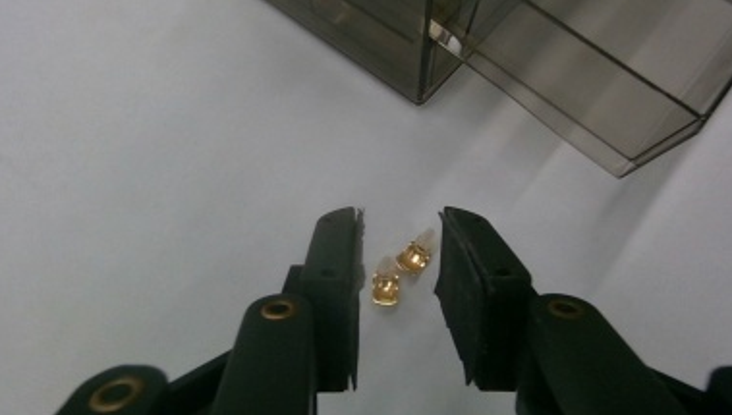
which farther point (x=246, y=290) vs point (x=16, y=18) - Point (x=16, y=18)
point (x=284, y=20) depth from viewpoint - 0.19 meters
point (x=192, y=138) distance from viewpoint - 0.17 meters
